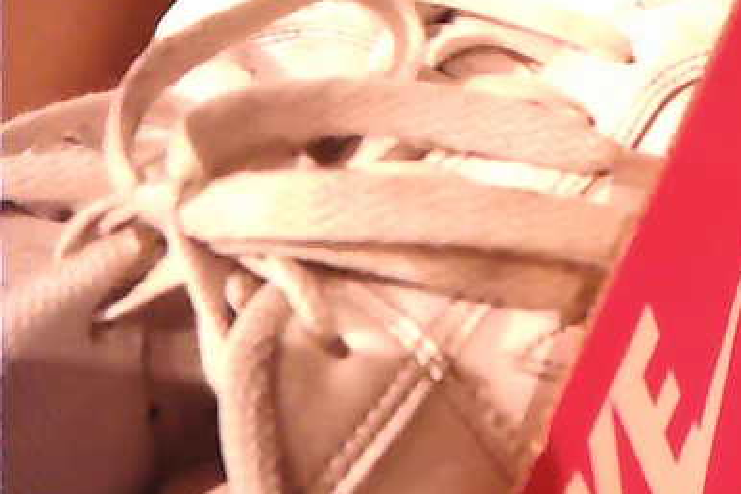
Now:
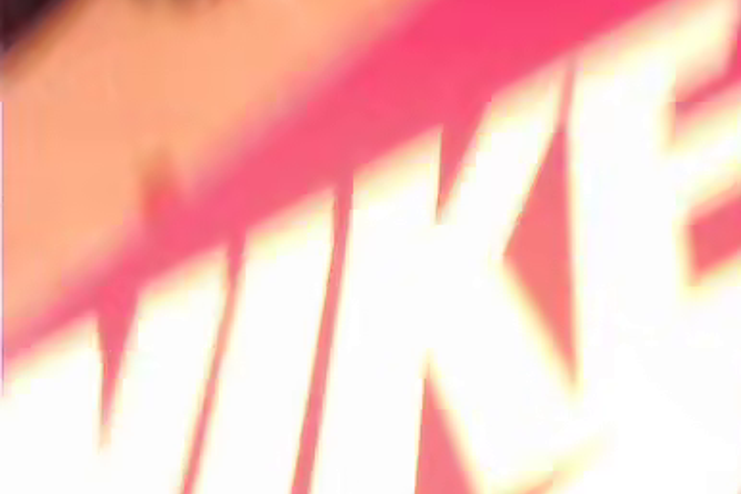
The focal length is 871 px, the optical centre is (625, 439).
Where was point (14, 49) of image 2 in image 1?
out of view
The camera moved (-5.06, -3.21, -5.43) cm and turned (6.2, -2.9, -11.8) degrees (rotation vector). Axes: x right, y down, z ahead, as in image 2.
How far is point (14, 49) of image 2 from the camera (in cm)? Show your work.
In image 1: out of view, so can't triangulate
Depth: about 66.3 cm
